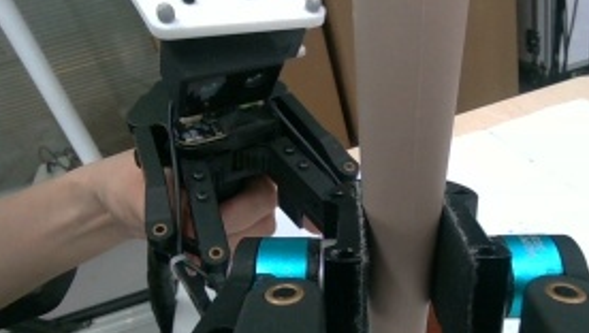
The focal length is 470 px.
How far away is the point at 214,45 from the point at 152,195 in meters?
0.061

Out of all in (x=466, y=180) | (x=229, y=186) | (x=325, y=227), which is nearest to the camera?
(x=325, y=227)

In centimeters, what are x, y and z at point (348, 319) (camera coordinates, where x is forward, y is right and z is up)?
(7.8, 0.9, -2.6)

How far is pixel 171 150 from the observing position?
0.642ft

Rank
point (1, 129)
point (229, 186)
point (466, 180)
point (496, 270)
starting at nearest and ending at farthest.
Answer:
point (496, 270) → point (229, 186) → point (466, 180) → point (1, 129)

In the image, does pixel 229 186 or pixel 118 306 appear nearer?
pixel 229 186

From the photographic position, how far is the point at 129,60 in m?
2.440

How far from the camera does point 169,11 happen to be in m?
0.162

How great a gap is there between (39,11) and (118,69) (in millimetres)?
390

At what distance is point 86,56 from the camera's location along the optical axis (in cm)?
241.0

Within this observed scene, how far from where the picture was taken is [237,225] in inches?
9.44

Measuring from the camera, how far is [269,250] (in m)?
0.085

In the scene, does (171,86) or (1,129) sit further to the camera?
(1,129)

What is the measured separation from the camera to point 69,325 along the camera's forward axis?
1533 mm

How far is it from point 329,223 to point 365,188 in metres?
0.102

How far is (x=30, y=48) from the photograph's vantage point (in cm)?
187.9

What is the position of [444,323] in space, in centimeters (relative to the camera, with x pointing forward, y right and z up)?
(8.8, 3.0, -3.1)

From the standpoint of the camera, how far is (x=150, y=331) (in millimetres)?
1423

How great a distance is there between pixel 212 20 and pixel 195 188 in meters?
0.062

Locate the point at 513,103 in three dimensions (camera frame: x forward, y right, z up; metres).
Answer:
(0.621, 0.303, 0.088)

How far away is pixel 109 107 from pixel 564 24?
6.895 feet

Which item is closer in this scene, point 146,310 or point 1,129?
point 146,310

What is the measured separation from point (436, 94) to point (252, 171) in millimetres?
151
